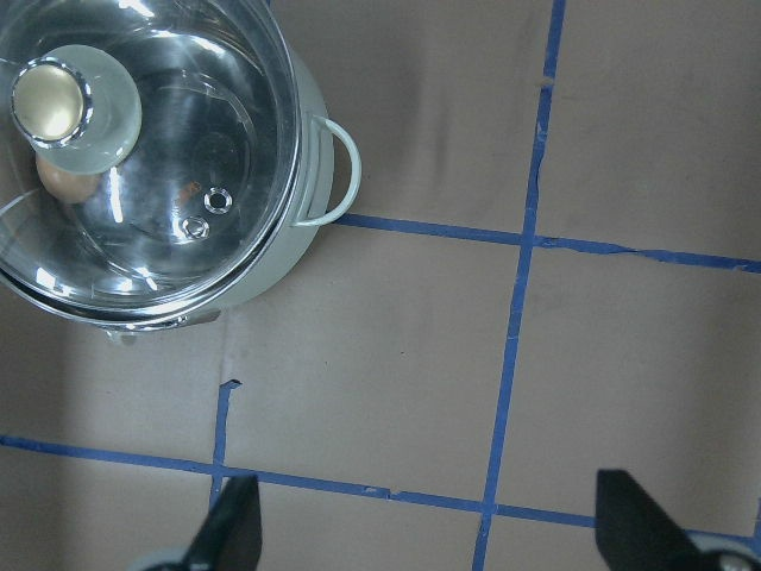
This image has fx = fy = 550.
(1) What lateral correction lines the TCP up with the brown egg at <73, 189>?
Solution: left 24.3 centimeters
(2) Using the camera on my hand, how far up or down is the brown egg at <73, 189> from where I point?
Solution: up 10.1 centimeters
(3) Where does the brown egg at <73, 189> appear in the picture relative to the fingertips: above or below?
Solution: above
